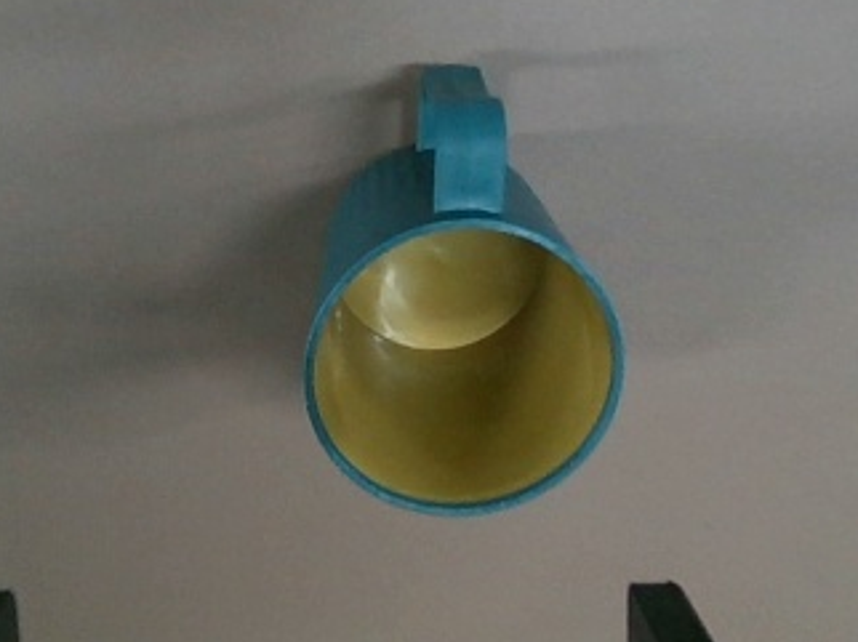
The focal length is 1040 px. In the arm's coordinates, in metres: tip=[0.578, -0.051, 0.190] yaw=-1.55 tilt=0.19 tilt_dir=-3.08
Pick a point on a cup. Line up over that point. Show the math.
Cup: at (464, 339)
Where the gripper would land: (353, 230)
Offset right in the image ≈ 0.037 m
Offset up in the image ≈ -0.037 m
Image right, in the arm's axes = (cos(yaw), sin(yaw)) = (cos(-1.55), sin(-1.55)) = (0.021, -1.000)
Image up, in the arm's axes = (-sin(yaw), cos(yaw)) = (1.000, 0.021)
Move = offset right × image right + offset up × image up = 0.037 × (0.021, -1.000) + (-0.037) × (1.000, 0.021) = (-0.036, -0.038) m
New position = tip + move = (0.578, -0.051) + (-0.036, -0.038) = (0.542, -0.089) m
Length of the move = √((-0.036)² + (-0.038)²) = 0.052 m
Lined up before the move (within 0.02 m)? 0.052 ≥ 0.02, so no
